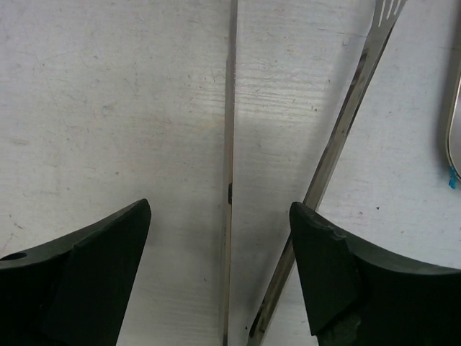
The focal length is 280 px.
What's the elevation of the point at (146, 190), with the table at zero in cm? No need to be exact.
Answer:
Its height is 0 cm.
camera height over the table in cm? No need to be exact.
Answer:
The camera is at 17 cm.
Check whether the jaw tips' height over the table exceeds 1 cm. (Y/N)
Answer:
Y.
